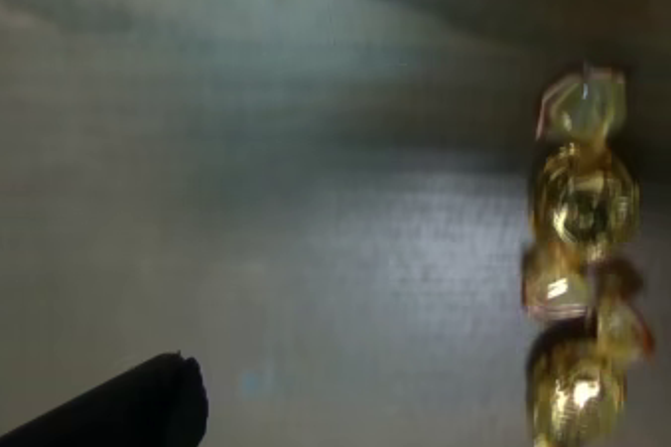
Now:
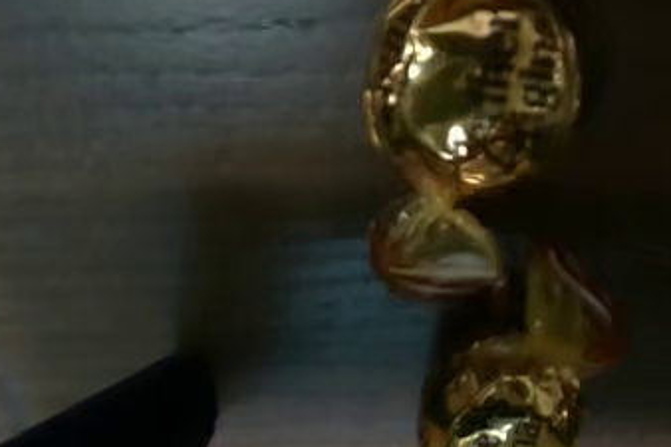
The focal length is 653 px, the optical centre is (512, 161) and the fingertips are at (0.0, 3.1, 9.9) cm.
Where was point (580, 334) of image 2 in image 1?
[629, 341]
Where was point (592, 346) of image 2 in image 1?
[634, 349]
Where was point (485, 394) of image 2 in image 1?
[571, 376]
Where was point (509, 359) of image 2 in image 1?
[585, 356]
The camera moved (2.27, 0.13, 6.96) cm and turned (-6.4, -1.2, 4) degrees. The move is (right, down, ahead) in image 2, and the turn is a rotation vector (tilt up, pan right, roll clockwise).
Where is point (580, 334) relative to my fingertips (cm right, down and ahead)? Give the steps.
Match in image 1: (629, 341)
Lens distortion: small
With the camera's turn undone = (629, 341) rotated by (6.4, 1.2, -4) degrees = (650, 256)
Disparity in y = 256 - 334 = -78 px
Pixels from centre = 256 - 161 = 95 px
Depth = (focal length * move down - pixels from centre * move ahead) / disparity = (653 * 0.13 - 95 * 6.96) / (-78) = (84.89 - 661.2) / (-78) = -576.31 / (-78) = 7.4 cm
Right of the camera = (x - centre x) * depth / focal length = (580 - 512) * 7.4 / 653 = 0.8 cm
Down from the camera = (y - centre y) * depth / focal length = (334 - 161) * 7.4 / 653 = 2.0 cm
Offset = (right, down, depth) - fingertips = (0.8, 2.0, 7.4) - (0.0, 3.1, 9.9) = (0.8, -1.1, -2.5) cm
Between the fingers? no
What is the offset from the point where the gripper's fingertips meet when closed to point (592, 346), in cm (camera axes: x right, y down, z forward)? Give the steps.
Match in image 1: (634, 349)
Lens distortion: small
With the camera's turn undone = (634, 349) rotated by (6.4, 1.2, -4) degrees = (655, 264)
Disparity in y = 264 - 346 = -82 px
Pixels from centre = 264 - 161 = 103 px
Depth = (focal length * move down - pixels from centre * move ahead) / disparity = (653 * 0.13 - 103 * 6.96) / (-82) = (84.89 - 716.88) / (-82) = -631.99 / (-82) = 7.7 cm
Right of the camera = (x - centre x) * depth / focal length = (592 - 512) * 7.7 / 653 = 0.9 cm
Down from the camera = (y - centre y) * depth / focal length = (346 - 161) * 7.7 / 653 = 2.2 cm
Offset = (right, down, depth) - fingertips = (0.9, 2.2, 7.7) - (0.0, 3.1, 9.9) = (0.9, -0.9, -2.2) cm
Between the fingers? no
